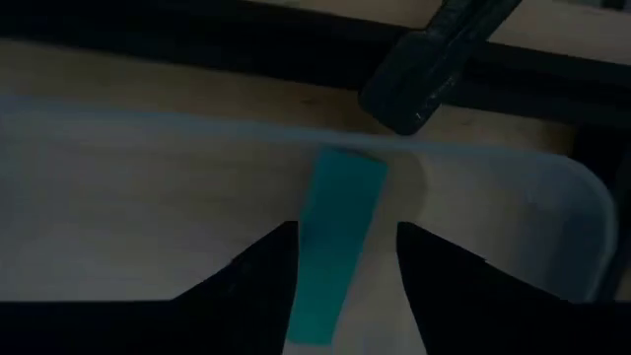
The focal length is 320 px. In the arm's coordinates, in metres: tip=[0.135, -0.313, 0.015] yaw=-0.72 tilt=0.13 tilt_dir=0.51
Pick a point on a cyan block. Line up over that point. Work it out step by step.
Cyan block: at (340, 228)
Spot straight below the gripper: (344, 221)
Error right in the picture ≈ -0.002 m
Error up in the picture ≈ -0.003 m
Picture right, in the arm's axes = (cos(yaw), sin(yaw)) = (cos(-0.72), sin(-0.72)) = (0.752, -0.659)
Picture up, in the arm's axes = (-sin(yaw), cos(yaw)) = (0.659, 0.752)
Move = error right × picture right + error up × picture up = -0.002 × (0.752, -0.659) + (-0.003) × (0.659, 0.752) = (-0.003, -0.001) m
New position = tip + move = (0.135, -0.313) + (-0.003, -0.001) = (0.132, -0.314) m
Length of the move = √((-0.003)² + (-0.001)²) = 0.003 m
Lined up before moving (within 0.02 m)? 0.003 < 0.02, so yes
